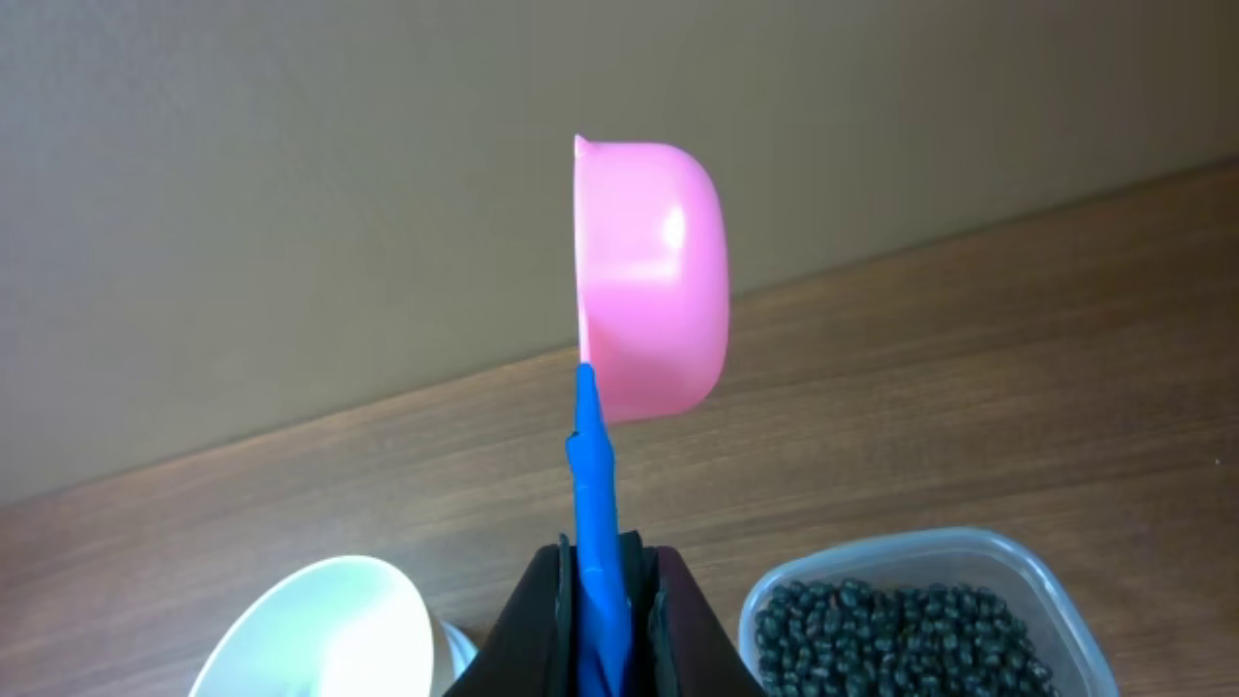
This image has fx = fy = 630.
Measure the pink scoop located at (651, 242) to the bowl located at (953, 554), straight line.
About 0.304 m
